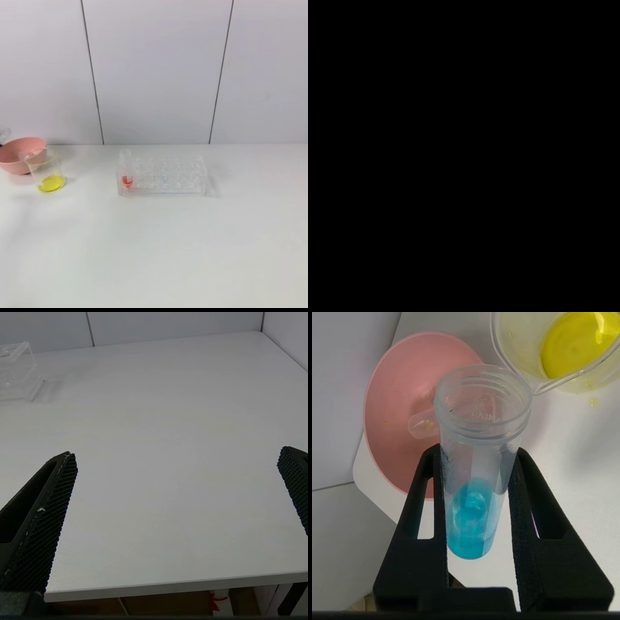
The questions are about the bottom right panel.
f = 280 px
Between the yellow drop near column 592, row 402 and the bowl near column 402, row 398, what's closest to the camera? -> The yellow drop.
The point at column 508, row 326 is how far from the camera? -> 24.9cm.
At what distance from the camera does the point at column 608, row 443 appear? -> 25.0cm.
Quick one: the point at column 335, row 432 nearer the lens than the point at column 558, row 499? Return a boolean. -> False
